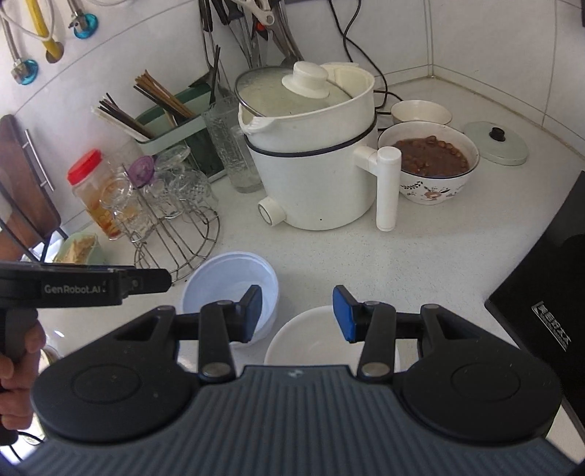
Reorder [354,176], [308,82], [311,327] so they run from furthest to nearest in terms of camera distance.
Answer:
[354,176]
[308,82]
[311,327]

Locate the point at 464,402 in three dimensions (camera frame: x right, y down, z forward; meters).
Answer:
(0.035, 0.037, 0.039)

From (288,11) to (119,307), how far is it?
64.9cm

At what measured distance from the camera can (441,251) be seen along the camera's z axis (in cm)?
30.9

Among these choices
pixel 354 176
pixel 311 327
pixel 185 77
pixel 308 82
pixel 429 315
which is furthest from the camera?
pixel 185 77

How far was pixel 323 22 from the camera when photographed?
0.488 metres

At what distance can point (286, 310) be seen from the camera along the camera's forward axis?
0.302 m

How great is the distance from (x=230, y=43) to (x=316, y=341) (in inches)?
20.00

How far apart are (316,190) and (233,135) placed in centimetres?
15.8

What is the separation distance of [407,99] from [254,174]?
0.466 metres

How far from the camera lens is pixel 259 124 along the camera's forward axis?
9.76 inches

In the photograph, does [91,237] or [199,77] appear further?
[199,77]

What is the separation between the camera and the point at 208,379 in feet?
0.170

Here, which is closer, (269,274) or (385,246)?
(269,274)

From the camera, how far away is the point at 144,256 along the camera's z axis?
16.20 inches

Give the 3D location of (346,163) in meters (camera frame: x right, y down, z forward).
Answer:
(0.054, -0.067, 0.289)

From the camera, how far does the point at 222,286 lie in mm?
331

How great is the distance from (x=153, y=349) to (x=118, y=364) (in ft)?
0.037

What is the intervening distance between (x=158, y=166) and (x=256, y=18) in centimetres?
29.0

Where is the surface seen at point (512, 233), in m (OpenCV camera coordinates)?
(0.304, 0.012, 0.295)

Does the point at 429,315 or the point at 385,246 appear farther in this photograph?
the point at 385,246

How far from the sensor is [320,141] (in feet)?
0.869

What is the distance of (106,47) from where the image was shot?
13.22 inches
